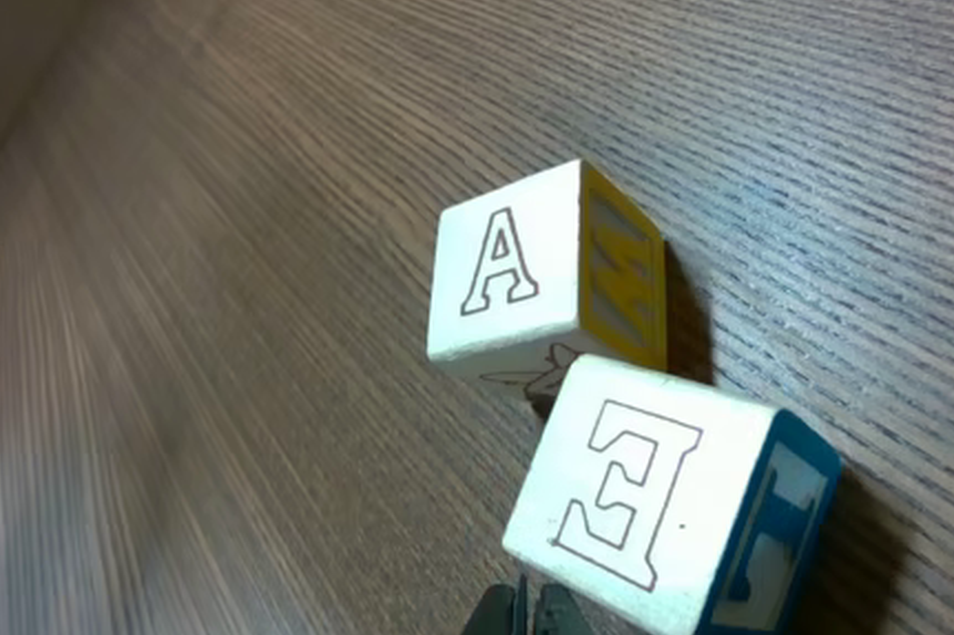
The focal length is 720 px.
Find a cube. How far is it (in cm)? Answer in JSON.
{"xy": [680, 479], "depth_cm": 8.6}
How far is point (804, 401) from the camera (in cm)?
11.1
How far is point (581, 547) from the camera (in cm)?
9.1
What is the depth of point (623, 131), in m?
0.152
